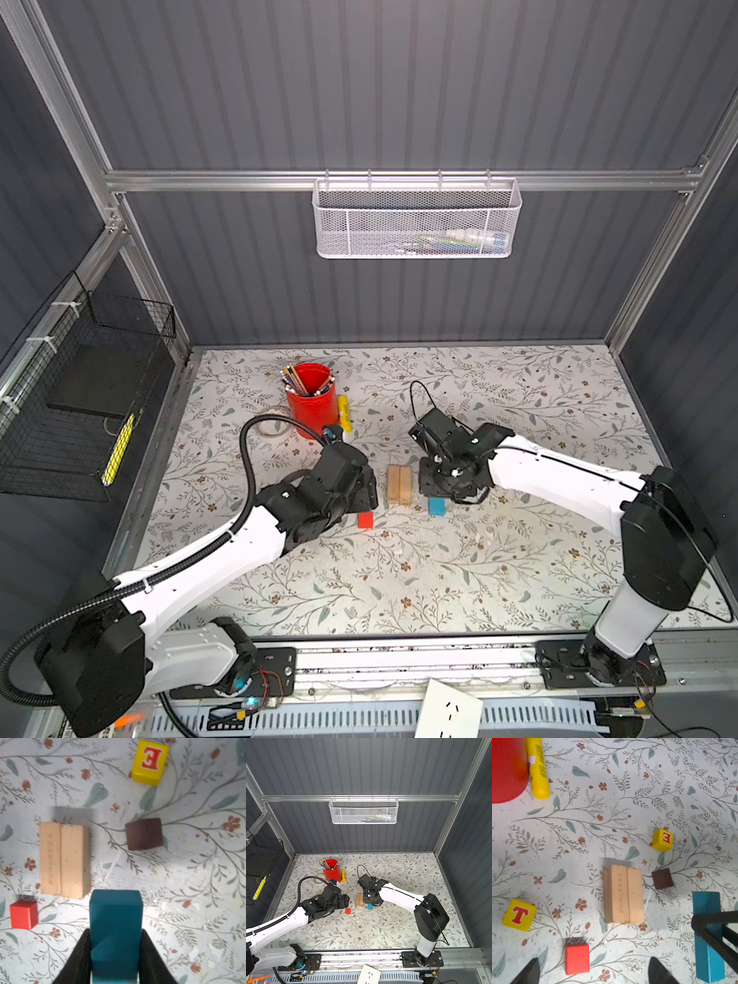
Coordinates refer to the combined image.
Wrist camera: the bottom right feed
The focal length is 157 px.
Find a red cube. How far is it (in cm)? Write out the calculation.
Pixel: (577, 958)
Edge pixels: (565, 959), (589, 959)
Size in the image = 589 - 565 = 24 px
Actual size ≈ 3.0 cm
Depth = focal length · actual size / size in the image = 157 · 3.0 / 24 = 19.6 cm
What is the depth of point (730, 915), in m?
0.142
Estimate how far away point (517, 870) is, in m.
0.211
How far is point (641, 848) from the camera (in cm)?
28.0
